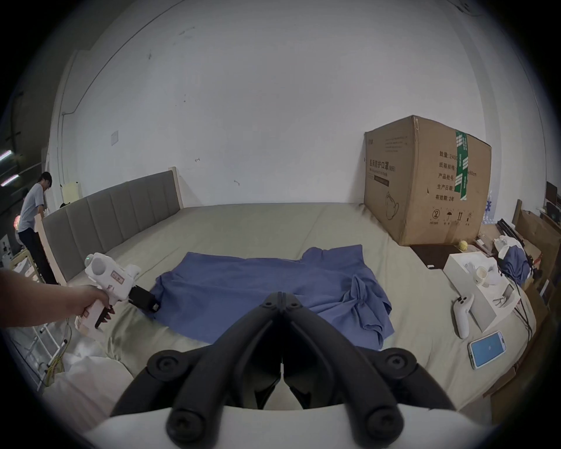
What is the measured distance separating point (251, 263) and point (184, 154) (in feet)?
3.969

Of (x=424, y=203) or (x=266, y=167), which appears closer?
(x=424, y=203)

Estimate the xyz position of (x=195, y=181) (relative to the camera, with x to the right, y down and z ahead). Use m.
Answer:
(-0.713, -0.365, 1.254)

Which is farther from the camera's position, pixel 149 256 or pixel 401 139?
pixel 149 256

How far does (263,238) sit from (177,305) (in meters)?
0.418

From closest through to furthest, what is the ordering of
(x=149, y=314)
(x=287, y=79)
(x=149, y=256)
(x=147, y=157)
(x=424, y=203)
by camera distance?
(x=149, y=314) < (x=424, y=203) < (x=149, y=256) < (x=287, y=79) < (x=147, y=157)

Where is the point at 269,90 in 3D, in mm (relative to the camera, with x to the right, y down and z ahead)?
(-71, -926, 900)

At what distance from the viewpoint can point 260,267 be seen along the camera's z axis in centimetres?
48.9

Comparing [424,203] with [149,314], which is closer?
[149,314]

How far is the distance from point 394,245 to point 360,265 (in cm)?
24.3

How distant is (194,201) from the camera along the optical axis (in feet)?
4.351

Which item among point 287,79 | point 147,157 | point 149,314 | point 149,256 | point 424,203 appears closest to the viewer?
point 149,314

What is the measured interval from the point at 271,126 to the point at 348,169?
604 millimetres

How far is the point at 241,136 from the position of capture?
1063 mm

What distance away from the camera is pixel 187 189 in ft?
4.243

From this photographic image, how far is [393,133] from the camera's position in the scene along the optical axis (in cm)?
53.7

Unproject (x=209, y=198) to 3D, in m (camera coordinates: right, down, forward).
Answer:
(-0.585, -0.220, 1.291)

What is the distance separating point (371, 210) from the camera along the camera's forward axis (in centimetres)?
92.4

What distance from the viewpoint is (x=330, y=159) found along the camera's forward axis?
3.390 feet

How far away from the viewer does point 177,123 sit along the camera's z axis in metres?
1.068

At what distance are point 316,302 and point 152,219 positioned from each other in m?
1.238

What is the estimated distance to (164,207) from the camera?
3.668 feet

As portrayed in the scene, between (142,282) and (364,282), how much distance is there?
2.276ft
